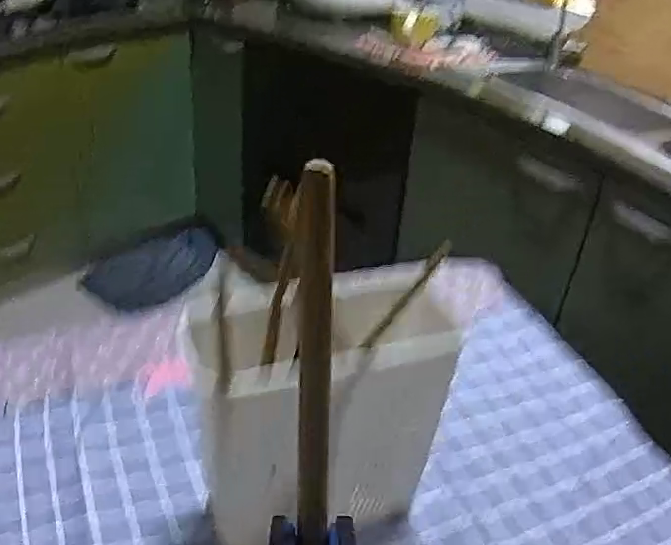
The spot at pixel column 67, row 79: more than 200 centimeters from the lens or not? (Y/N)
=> N
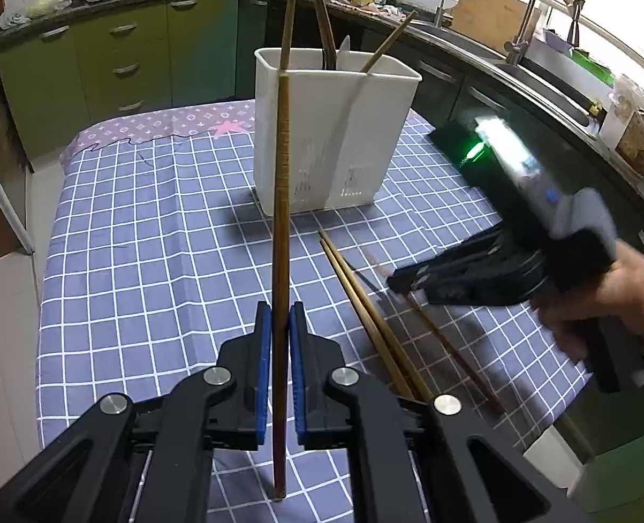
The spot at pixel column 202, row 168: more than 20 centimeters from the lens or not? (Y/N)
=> Y
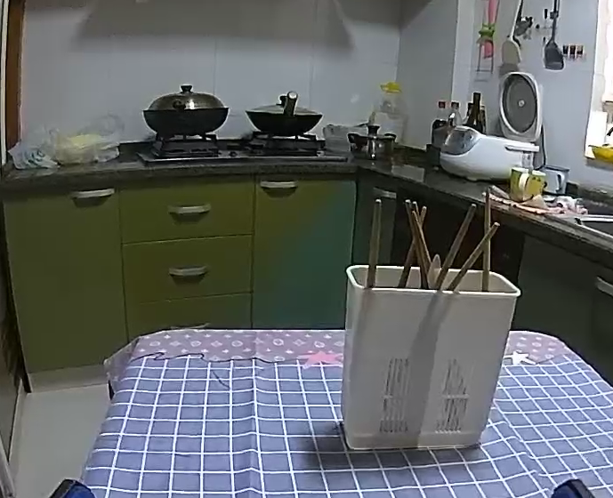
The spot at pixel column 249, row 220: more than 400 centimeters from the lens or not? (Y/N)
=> N
